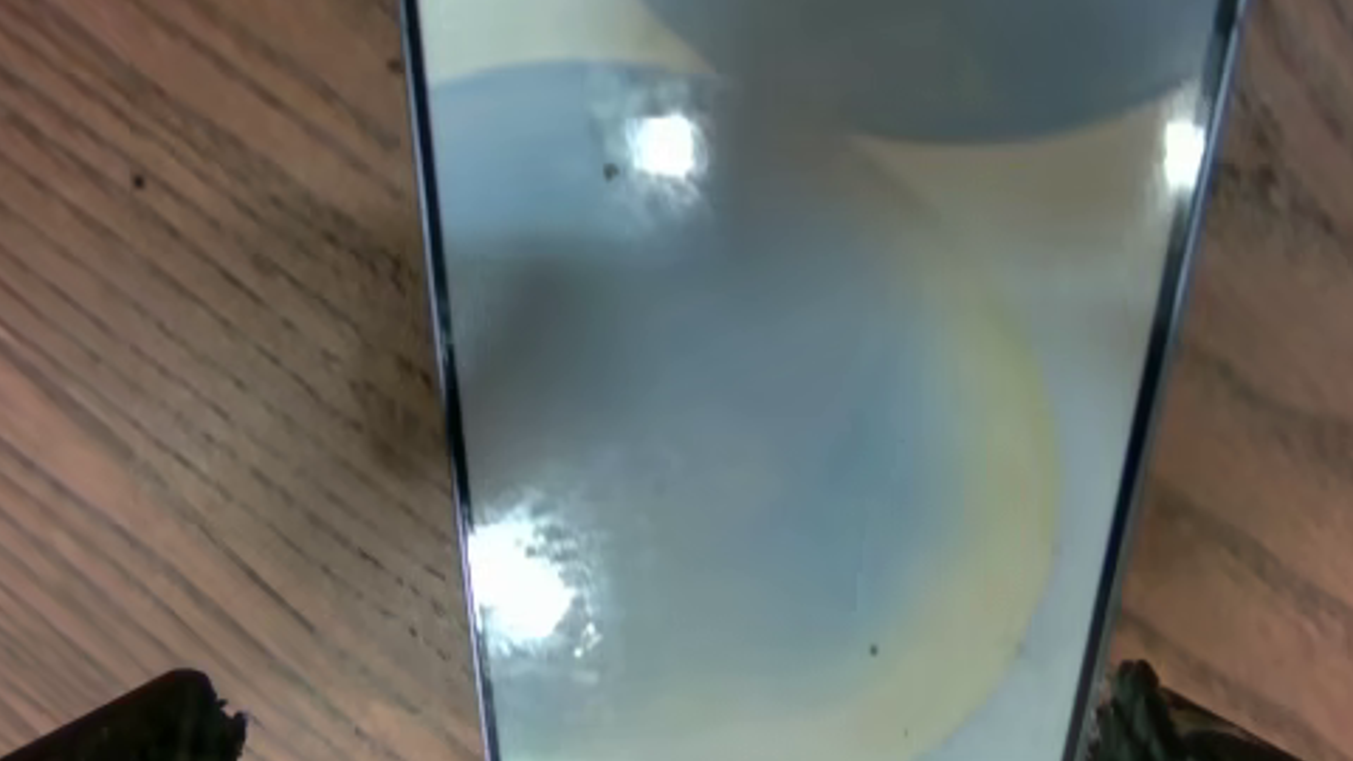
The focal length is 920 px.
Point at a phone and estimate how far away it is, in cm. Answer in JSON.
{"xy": [818, 119], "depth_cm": 8.9}
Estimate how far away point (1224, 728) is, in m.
0.080
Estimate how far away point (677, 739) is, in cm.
12.1
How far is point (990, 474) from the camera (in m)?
0.101
